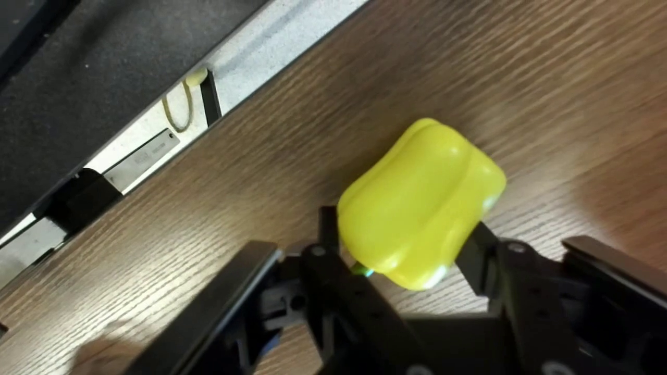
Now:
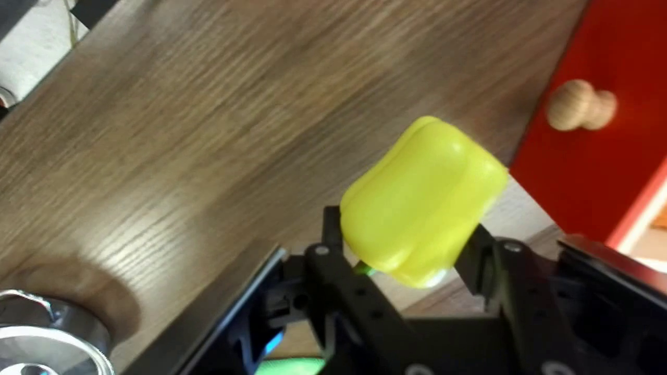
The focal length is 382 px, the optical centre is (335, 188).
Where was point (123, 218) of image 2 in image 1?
hidden
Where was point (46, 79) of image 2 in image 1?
[158, 178]
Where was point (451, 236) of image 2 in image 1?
moved
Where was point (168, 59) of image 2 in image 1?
[291, 166]
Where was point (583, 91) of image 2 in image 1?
out of view
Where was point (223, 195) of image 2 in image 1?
hidden
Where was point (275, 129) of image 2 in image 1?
hidden
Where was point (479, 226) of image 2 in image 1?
on the gripper
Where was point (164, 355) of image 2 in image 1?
on the gripper
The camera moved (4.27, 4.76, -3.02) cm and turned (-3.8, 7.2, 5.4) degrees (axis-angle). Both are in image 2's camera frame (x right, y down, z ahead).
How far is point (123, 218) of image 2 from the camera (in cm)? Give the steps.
Same point in image 1: hidden, so can't triangulate
Estimated depth ≈ 23.8 cm
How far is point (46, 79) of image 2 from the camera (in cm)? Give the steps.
Same point in image 1: (158, 178)
Lens distortion: small
Corrected for the turn = (158, 178) rotated by (3.8, -7.2, -5.4) degrees = (94, 171)
Parallax in y = 171 − 79 = 92 px
Pixels from centre = 171 − 188 = -17 px
Depth = (focal length × move down − pixels from centre × move ahead) ÷ parallax = (382 × 4.76 − (-17) × (-3.02)) ÷ 92 = (1818.32 − 51.34) ÷ 92 = 1766.98 ÷ 92 = 19.2 cm
